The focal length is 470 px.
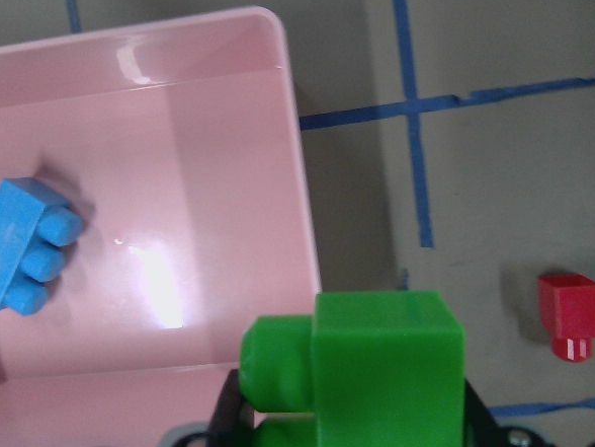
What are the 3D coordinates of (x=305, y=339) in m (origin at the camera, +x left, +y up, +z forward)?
(-0.002, -0.033, 0.134)

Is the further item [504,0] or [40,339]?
[40,339]

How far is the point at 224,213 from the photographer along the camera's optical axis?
36.1 cm

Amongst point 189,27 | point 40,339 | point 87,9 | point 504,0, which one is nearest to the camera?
point 189,27

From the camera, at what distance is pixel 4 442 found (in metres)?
0.313

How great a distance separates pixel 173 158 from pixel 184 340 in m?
0.144

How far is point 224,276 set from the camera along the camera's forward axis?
0.368 m

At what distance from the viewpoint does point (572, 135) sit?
33.0 centimetres

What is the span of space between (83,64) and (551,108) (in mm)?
317

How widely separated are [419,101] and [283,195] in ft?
0.397

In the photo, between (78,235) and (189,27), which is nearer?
(189,27)

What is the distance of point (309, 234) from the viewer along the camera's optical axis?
0.869 feet

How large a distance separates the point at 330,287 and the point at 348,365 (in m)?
0.242

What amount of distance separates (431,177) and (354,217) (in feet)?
0.210

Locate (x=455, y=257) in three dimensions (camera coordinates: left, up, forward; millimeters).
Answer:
(-120, -26, 350)

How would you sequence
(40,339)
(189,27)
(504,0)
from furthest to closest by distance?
(40,339), (504,0), (189,27)

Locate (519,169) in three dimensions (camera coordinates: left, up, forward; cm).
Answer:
(-16.3, 3.9, 33.7)

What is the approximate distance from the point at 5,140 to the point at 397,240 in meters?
0.315

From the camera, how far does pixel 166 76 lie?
1.099 ft

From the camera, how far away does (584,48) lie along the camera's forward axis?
322 mm

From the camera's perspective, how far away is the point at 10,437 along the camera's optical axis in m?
0.318

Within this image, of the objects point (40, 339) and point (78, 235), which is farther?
point (40, 339)

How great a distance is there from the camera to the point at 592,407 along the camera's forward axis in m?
0.354
